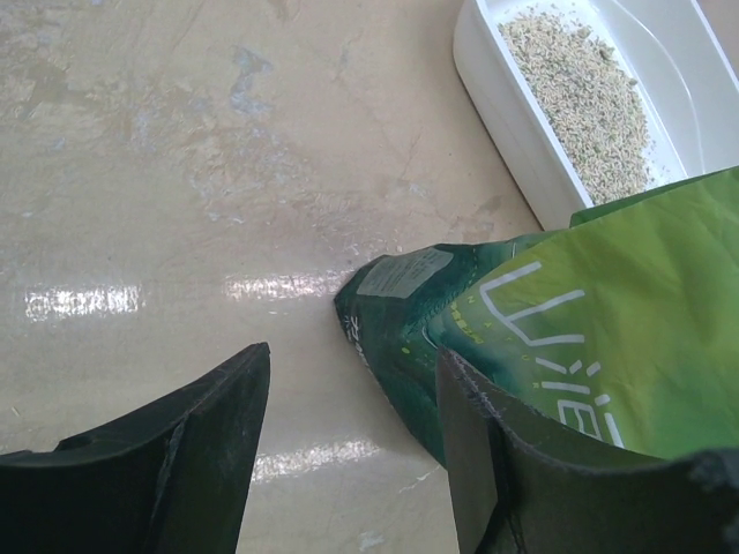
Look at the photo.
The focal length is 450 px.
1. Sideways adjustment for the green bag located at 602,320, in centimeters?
Around 9.2 cm right.
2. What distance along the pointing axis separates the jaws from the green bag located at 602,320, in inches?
That'd be 0.8 in.
